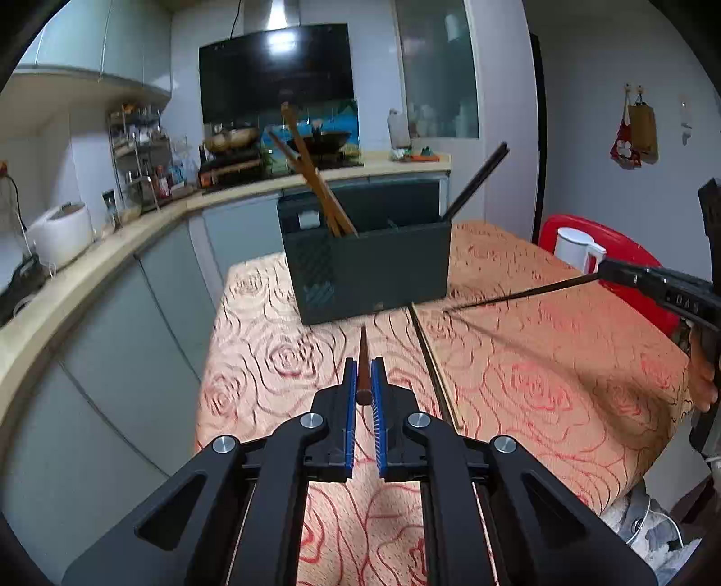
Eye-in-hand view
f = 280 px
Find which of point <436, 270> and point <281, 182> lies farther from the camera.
point <281, 182>
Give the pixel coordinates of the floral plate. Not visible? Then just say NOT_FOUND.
NOT_FOUND
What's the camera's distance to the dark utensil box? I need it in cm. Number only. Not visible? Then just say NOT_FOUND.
34.1
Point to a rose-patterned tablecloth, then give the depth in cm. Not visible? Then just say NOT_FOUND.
<541, 374>, 25.1 cm
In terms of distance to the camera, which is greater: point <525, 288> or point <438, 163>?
point <438, 163>
